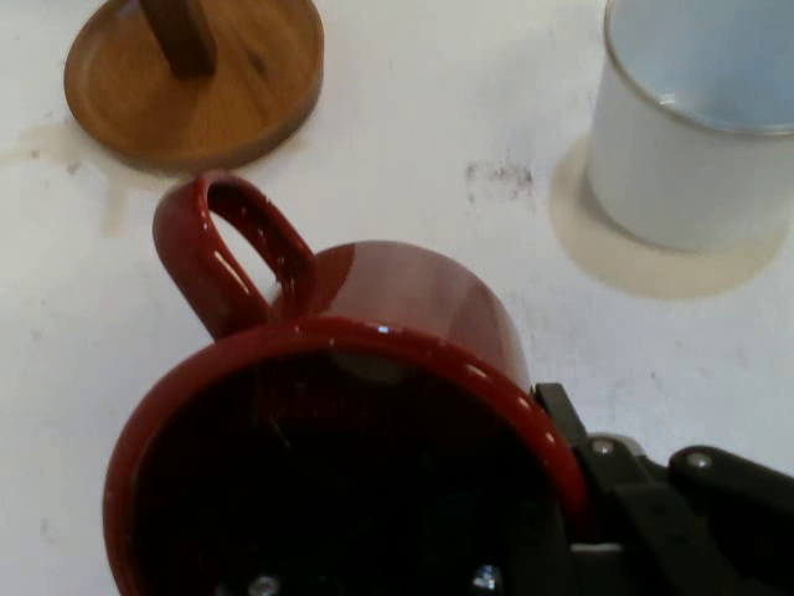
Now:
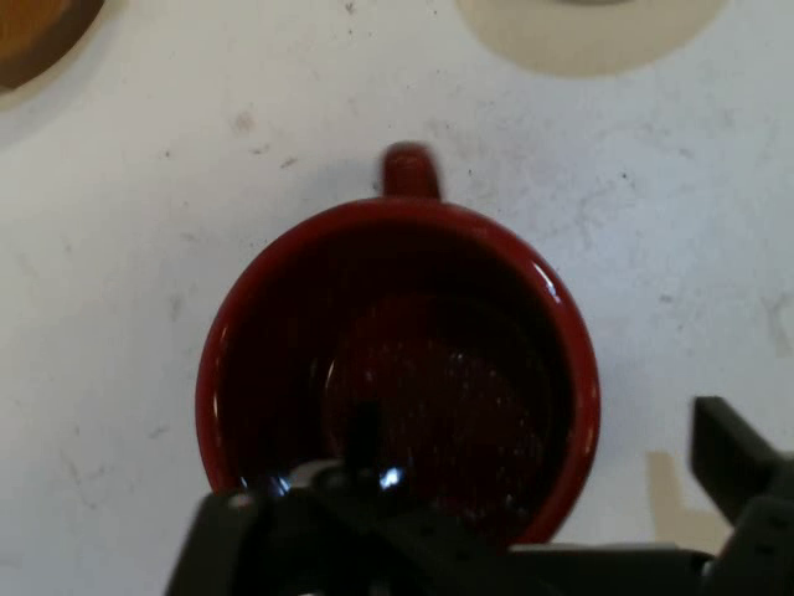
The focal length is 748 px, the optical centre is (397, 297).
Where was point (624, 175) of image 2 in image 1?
[653, 374]
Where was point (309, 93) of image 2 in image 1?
[423, 246]
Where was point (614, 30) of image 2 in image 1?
[666, 269]
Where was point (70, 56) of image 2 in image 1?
[249, 169]
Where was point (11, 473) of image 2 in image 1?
[84, 467]
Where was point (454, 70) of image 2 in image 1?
[538, 261]
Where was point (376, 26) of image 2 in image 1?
[487, 215]
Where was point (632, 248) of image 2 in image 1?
[647, 431]
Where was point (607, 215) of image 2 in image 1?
[632, 400]
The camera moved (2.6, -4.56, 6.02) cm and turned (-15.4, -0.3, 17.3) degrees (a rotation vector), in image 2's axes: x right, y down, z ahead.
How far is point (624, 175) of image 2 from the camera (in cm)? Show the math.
Same point in image 1: (653, 374)
Lens distortion: small
Corrected for the turn = (653, 374) rotated by (15.4, 0.3, -17.3) degrees = (644, 92)
Parallax in y = 92 - 175 = -83 px
Pixels from centre = 92 - 297 = -205 px
Depth = (focal length * move down - pixels from centre * move ahead) / parallax = (748 * (-4.56) - (-205) * 6.02) / (-83) = (-3410.88 - (-1234.1)) / (-83) = -2176.78 / (-83) = 26.2 cm
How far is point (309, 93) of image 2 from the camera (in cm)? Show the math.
Same point in image 1: (423, 246)
Lens distortion: small
Corrected for the turn = (423, 246) rotated by (15.4, 0.3, -17.3) degrees = (380, 32)
Parallax in x = 380 - 309 = 71 px
Pixels from centre = 380 - 397 = -17 px
Depth = (focal length * move right - pixels from centre * move ahead) / parallax = (748 * 2.6 - (-17) * 6.02) / 71 = (1944.8 - (-102.34)) / 71 = 2047.14 / 71 = 28.8 cm
